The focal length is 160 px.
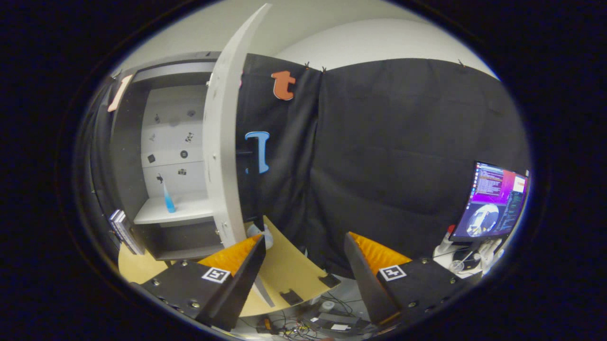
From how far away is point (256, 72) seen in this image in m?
0.806

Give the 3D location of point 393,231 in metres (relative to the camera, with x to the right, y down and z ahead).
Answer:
(0.554, 0.401, 0.824)

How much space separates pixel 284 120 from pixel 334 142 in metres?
0.415

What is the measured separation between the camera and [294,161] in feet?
4.022

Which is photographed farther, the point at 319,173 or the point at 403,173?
the point at 319,173

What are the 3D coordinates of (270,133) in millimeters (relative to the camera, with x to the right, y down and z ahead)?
(-260, -355, 1047)

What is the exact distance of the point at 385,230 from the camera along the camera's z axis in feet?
2.856

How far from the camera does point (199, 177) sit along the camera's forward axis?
2.060ft

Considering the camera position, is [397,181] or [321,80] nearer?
[397,181]

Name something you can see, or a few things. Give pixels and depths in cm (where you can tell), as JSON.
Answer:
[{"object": "shelf", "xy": [189, 213], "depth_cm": 41.5}, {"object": "cabinet", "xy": [124, 157]}, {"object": "monitor", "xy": [496, 201]}]

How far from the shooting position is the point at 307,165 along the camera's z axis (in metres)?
1.316

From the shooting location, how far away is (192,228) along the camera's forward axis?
56.3 cm

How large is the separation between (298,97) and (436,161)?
1.077 m

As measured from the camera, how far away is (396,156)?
0.771m

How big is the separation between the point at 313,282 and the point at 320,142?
109.4 centimetres

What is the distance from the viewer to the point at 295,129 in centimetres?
112.9

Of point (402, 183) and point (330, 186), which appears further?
point (330, 186)

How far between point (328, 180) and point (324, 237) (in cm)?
67.2
